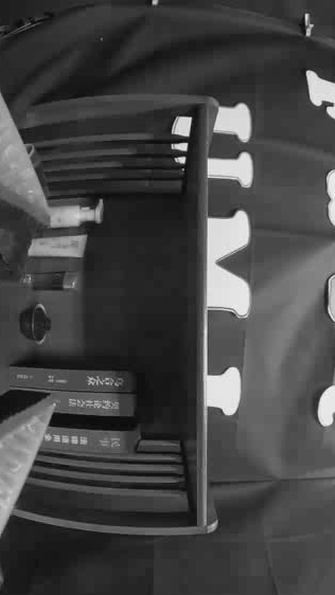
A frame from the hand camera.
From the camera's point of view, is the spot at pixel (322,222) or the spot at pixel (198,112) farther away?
The spot at pixel (322,222)
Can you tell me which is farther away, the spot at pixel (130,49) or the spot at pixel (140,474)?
The spot at pixel (130,49)
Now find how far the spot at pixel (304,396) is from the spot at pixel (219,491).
Roughly 467 mm
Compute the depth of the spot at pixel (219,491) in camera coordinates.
Roughly 1033 mm
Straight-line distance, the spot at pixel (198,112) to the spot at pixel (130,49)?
Roughly 986 mm
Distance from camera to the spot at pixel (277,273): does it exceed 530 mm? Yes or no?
Yes
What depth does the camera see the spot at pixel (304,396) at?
Roughly 1058 mm
